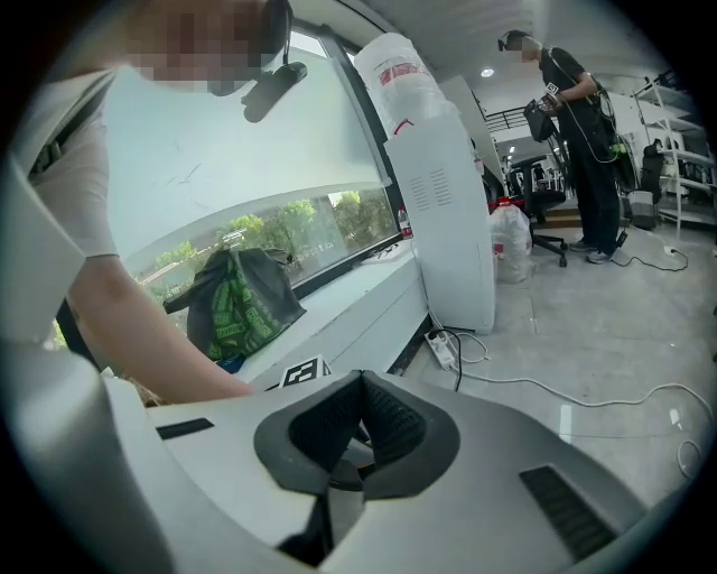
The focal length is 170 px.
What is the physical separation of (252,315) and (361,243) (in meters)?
0.768

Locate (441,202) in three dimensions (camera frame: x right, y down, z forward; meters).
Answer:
(0.275, -0.294, 0.517)

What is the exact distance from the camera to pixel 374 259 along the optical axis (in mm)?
806

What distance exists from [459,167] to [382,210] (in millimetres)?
750

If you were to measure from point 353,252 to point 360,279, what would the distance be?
1.194ft

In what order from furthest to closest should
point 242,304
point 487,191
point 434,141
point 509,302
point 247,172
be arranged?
point 487,191, point 509,302, point 247,172, point 434,141, point 242,304

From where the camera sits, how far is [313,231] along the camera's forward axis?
778mm

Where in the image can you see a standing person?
(582, 147)

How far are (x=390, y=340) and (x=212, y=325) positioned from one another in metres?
0.525

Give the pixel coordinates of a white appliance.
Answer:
(443, 190)

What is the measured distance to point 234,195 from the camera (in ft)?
1.636

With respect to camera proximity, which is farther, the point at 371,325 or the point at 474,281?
the point at 474,281

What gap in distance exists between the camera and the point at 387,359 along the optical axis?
560 millimetres

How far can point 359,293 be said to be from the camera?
50.1 cm

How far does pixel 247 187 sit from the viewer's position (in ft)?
1.725

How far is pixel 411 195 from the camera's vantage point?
57.1cm

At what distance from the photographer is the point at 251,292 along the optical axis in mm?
367

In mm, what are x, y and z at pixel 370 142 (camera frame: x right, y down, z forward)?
(57, -1033, 991)

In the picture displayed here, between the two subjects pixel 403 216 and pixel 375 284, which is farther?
pixel 403 216
